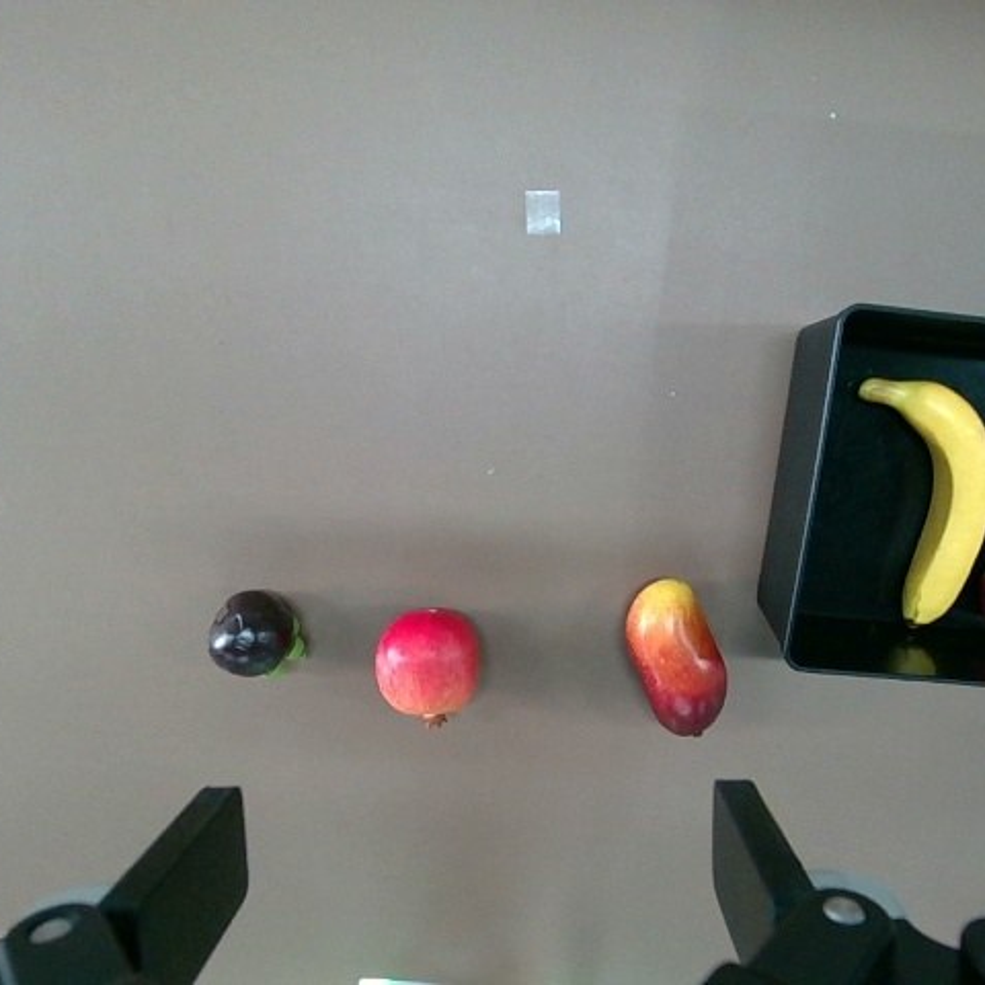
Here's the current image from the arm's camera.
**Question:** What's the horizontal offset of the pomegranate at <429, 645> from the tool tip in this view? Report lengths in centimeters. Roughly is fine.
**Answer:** left 6

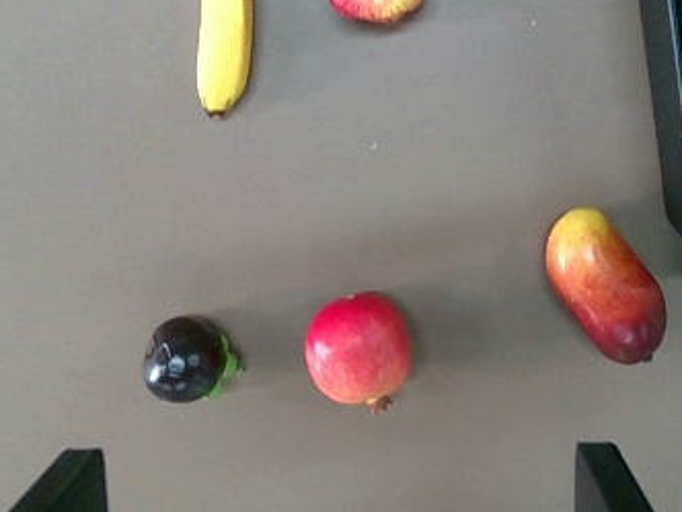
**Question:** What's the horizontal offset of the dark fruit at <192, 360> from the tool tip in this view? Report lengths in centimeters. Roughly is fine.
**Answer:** left 14

